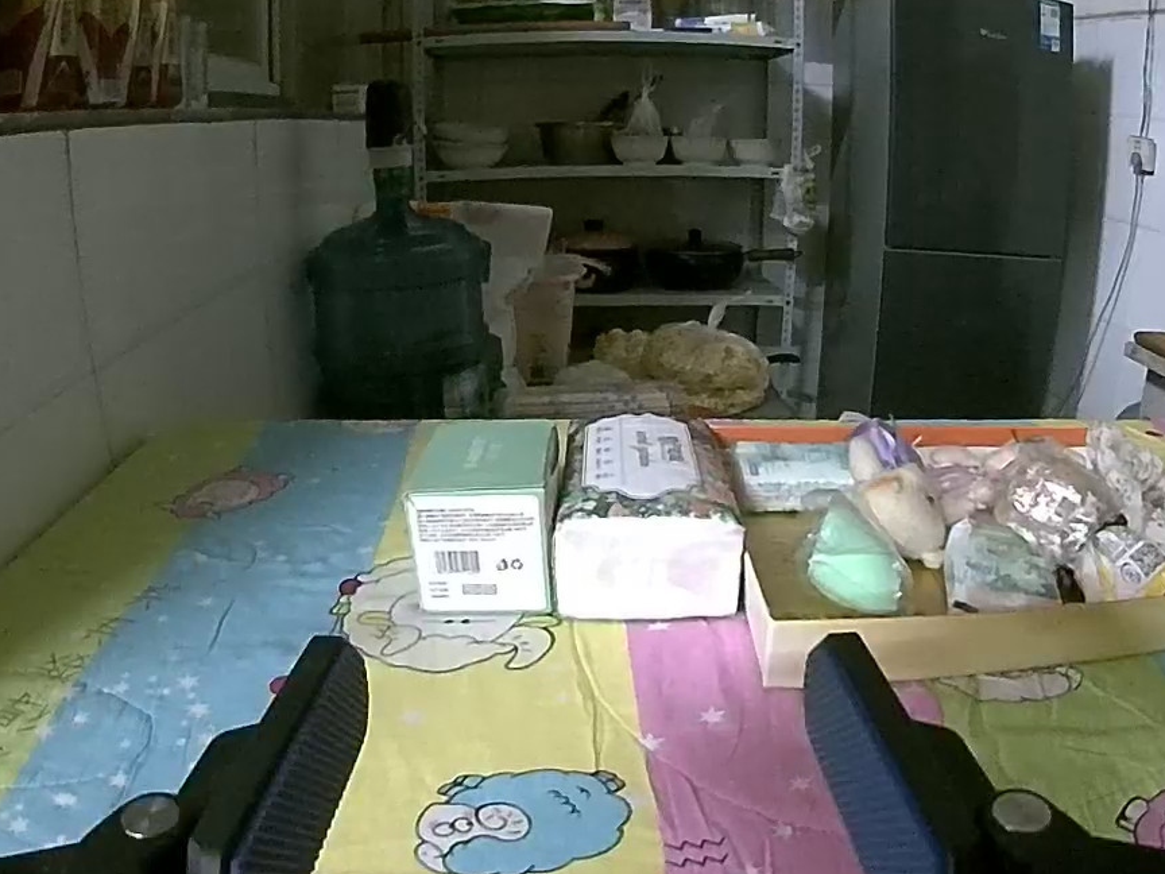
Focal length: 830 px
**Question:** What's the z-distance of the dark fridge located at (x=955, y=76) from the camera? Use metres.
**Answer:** 1.792 metres

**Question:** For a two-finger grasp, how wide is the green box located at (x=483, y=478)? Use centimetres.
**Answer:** 6.6 centimetres

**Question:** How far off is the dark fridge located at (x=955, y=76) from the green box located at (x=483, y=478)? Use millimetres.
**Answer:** 1934 millimetres

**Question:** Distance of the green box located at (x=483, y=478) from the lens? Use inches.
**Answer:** 14.8 inches

